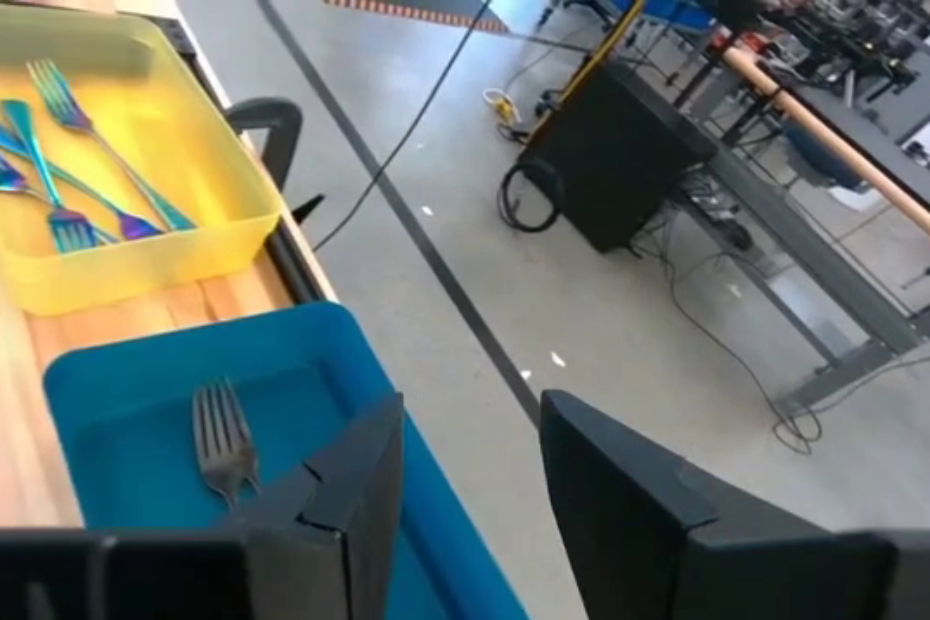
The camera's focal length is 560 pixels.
Does the end effector have to travel left to line up with the plain grey metal fork near (224, 439)? yes
remaining gripper advance to the plain grey metal fork near (224, 439)? Reply in plain English. 21.3 cm forward.
wrist view, how much up or down to line the jaws with the plain grey metal fork near (224, 439)? Reply in plain English. Just 14.5 cm down.
